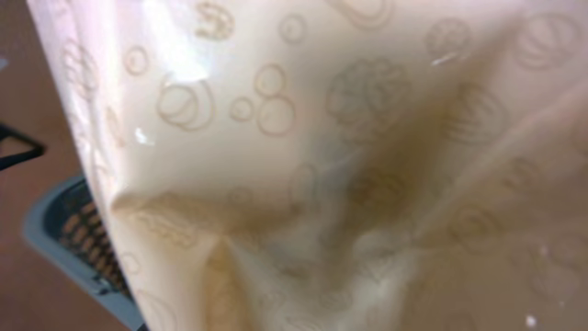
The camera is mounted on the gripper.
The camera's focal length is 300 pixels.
Question: depth of point (x=39, y=303)
Measure in centimeters.
Answer: Somewhere near 52.3 cm.

Question: Is it point (x=44, y=173) or point (x=62, y=246) that's farther from the camera?
Answer: It would be point (x=44, y=173).

Question: Quick one: point (x=25, y=274) or point (x=49, y=233), which is farther out from the camera?
Answer: Point (x=25, y=274) is deeper.

Question: Kindly provide the distance between point (x=49, y=233) and point (x=22, y=311). Measure in centimeters.
Answer: My estimate is 32.3 cm.

Question: Give me the depth of point (x=22, y=311). Measure in centimeters.
Answer: Roughly 51.2 cm from the viewpoint.

Question: How far from point (x=44, y=173) is point (x=39, y=303), in centimeters?
Answer: Around 38.4 cm, point to point.

Question: Work out how far point (x=34, y=278) is from the camera's viewpoint. Measure in centimeters.
Answer: Depth: 55.7 cm.

Question: Point (x=34, y=278) from point (x=62, y=246), distance, in centimeters?
Answer: It comes to 36.1 cm.

